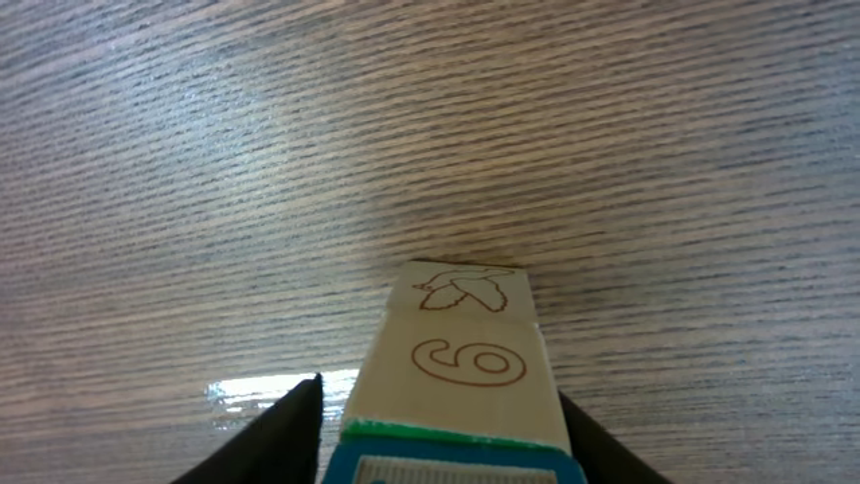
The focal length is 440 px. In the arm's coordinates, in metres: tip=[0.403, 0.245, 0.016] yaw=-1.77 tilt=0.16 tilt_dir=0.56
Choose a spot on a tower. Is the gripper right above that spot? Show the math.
Tower: pixel (465, 362)
Where the gripper would land: (436, 339)
Offset right in the image ≈ 0.009 m
Offset up in the image ≈ 0.017 m (measured parallel to the ground, though from here the point appears below the landing spot)
Image right, in the arm's axes = (cos(yaw), sin(yaw)) = (cos(-1.77), sin(-1.77)) = (-0.198, -0.980)
Image up, in the arm's axes = (-sin(yaw), cos(yaw)) = (0.980, -0.198)
Move = offset right × image right + offset up × image up = 0.009 × (-0.198, -0.980) + 0.017 × (0.980, -0.198) = (0.015, -0.012) m
Target = tip + move = (0.403, 0.245) + (0.015, -0.012) = (0.418, 0.233) m
Distance to move = √(0.015² + (-0.012)²) = 0.019 m
Lined up (within 0.02 m)? 0.019 < 0.02, so yes
